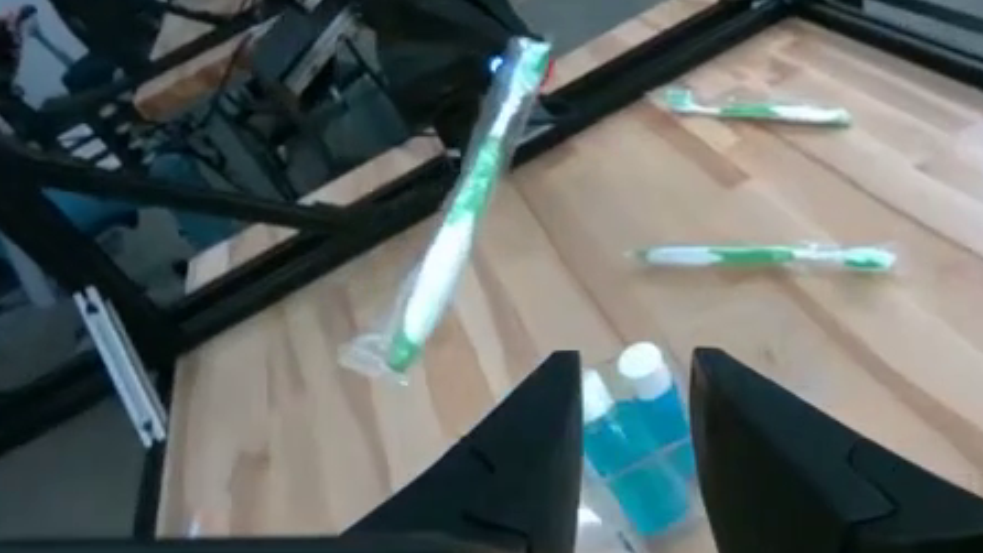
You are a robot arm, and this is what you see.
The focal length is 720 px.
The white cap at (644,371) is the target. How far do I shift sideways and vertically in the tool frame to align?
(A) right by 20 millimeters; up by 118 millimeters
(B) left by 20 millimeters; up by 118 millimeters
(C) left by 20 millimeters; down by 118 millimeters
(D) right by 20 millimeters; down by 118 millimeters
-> D
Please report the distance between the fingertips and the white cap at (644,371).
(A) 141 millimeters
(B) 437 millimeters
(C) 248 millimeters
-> C
